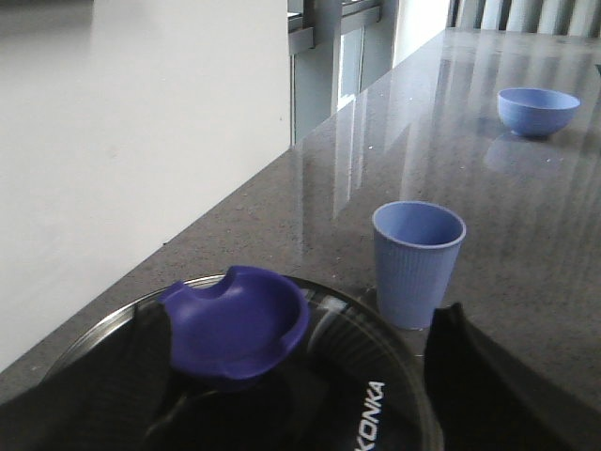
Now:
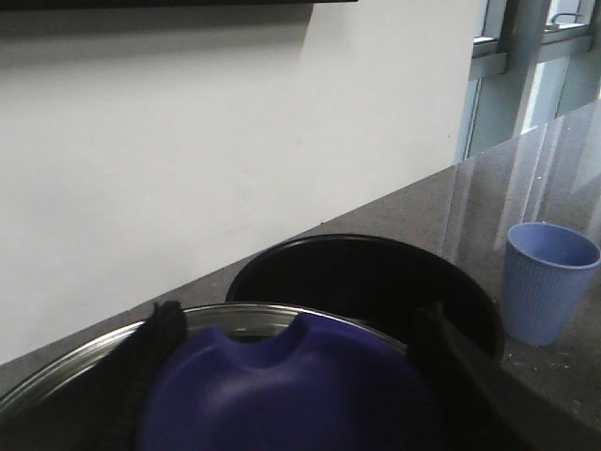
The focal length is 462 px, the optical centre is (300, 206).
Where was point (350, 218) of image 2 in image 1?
[197, 230]
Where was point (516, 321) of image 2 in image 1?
[398, 311]
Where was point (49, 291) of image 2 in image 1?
out of view
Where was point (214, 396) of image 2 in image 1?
moved
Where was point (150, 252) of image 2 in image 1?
out of view
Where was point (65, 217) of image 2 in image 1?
out of view
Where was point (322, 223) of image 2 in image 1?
[165, 243]
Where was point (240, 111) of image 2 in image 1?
[17, 127]
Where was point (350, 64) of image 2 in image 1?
[160, 50]
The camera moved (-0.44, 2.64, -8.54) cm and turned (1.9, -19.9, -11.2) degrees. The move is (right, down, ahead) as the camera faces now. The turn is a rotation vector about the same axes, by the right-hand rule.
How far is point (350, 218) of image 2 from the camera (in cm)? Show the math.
In image 1: (197, 230)
Lens distortion: small
Corrected for the turn = (197, 230) rotated by (-1.9, 19.9, 11.2) degrees = (354, 240)
Shift in y = 240 - 218 = 22 px
Pixels from centre = 240 - 206 = 34 px
Depth = (focal length * move down - pixels from centre * move ahead) / shift = (462 * 2.64 - 34 * (-8.54)) / 22 = (1219.68 - (-290.36)) / 22 = 1510.04 / 22 = 68.6 cm
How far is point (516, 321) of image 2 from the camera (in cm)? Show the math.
In image 1: (398, 311)
Lens distortion: small
Corrected for the turn = (398, 311) rotated by (-1.9, 19.9, 11.2) degrees = (559, 381)
Shift in y = 381 - 321 = 60 px
Pixels from centre = 381 - 206 = 175 px
Depth = (focal length * move down - pixels from centre * move ahead) / shift = (462 * 2.64 - 175 * (-8.54)) / 60 = (1219.68 - (-1494.5)) / 60 = 2714.18 / 60 = 45.2 cm
